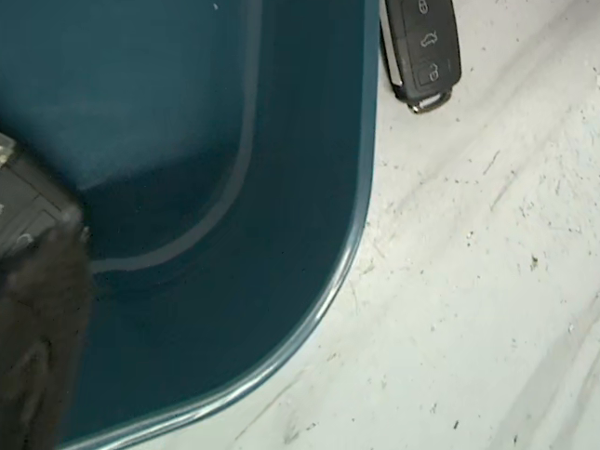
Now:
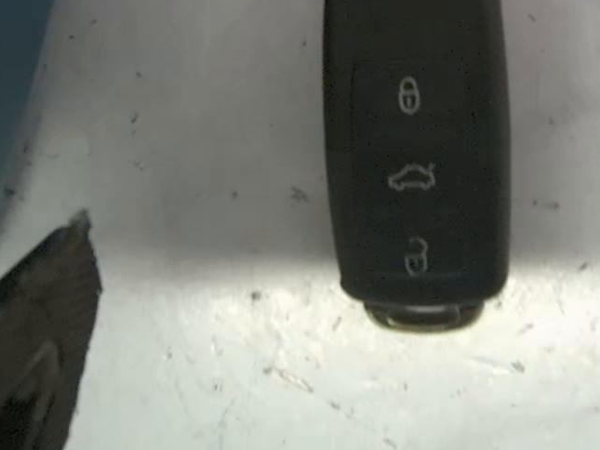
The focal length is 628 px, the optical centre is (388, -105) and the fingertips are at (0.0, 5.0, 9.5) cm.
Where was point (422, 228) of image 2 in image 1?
[435, 60]
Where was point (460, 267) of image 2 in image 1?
[446, 75]
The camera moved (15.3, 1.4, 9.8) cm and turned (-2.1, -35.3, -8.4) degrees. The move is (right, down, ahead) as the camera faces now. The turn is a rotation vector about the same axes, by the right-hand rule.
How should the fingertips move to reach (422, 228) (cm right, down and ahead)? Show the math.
Same point in image 1: (435, 60)
Lens distortion: small
Corrected for the turn = (435, 60) rotated by (2.1, 35.3, 8.4) degrees = (867, 117)
Disparity in x = 867 − 422 = 445 px
Pixels from centre = 867 − 388 = 479 px
Depth = (focal length × move right − pixels from centre × move ahead) ÷ disparity = (628 × 15.3 − 479 × 9.8) ÷ 445 = (9608.4 − 4694.2) ÷ 445 = 4914.2 ÷ 445 = 11.0 cm
Right of the camera ≈ 0.6 cm
Down from the camera ≈ 5.5 cm
Offset = (right, down, depth) − fingertips = (0.6, 5.5, 11.0) − (0.0, 5.0, 9.5) = (0.6, 0.5, 1.5) cm
Would the fingertips close on that exact spot? maybe
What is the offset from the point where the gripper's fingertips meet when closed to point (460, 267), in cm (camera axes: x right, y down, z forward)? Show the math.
Same point in image 1: (446, 75)
Lens distortion: small
Corrected for the turn = (446, 75) rotated by (2.1, 35.3, 8.4) degrees = (881, 140)
Disparity in x = 881 − 460 = 421 px
Pixels from centre = 881 − 388 = 493 px
Depth = (focal length × move right − pixels from centre × move ahead) ÷ disparity = (628 × 15.3 − 493 × 9.8) ÷ 421 = (9608.4 − 4831.4) ÷ 421 = 4777 ÷ 421 = 11.3 cm
Right of the camera ≈ 1.3 cm
Down from the camera ≈ 6.2 cm
Offset = (right, down, depth) − fingertips = (1.3, 6.2, 11.3) − (0.0, 5.0, 9.5) = (1.3, 1.2, 1.8) cm
Would the fingertips close on that exact spot? no
